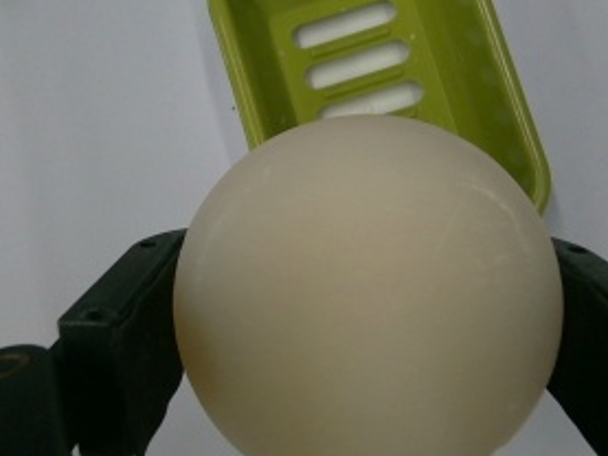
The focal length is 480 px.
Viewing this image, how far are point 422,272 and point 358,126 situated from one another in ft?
0.085

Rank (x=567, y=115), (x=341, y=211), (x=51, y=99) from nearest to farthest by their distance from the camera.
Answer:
(x=341, y=211) → (x=567, y=115) → (x=51, y=99)

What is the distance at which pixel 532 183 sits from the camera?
0.510 feet

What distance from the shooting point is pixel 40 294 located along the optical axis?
0.205m

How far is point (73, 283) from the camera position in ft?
0.668

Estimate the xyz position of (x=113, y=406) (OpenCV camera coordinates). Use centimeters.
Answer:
(-2.6, 2.5, 6.6)

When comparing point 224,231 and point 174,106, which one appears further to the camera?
point 174,106

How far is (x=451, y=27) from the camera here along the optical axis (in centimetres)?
17.6

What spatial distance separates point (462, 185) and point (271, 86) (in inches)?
4.90

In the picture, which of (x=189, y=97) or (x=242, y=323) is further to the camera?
(x=189, y=97)

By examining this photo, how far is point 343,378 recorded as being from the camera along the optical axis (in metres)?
0.073

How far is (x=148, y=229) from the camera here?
20.2 centimetres

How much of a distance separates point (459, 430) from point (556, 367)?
0.023m

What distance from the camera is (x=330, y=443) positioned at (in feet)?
0.247

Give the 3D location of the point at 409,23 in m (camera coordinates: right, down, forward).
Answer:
(0.042, -0.081, 0.187)

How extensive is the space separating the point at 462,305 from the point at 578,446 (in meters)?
0.155

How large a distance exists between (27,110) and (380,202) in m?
0.200

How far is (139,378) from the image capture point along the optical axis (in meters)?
0.070

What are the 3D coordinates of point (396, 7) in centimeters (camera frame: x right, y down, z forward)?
(3.7, -8.8, 18.9)

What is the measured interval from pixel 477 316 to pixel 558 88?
15.8 cm

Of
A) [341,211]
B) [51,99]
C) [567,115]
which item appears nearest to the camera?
[341,211]

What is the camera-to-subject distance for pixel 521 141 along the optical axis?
157 mm
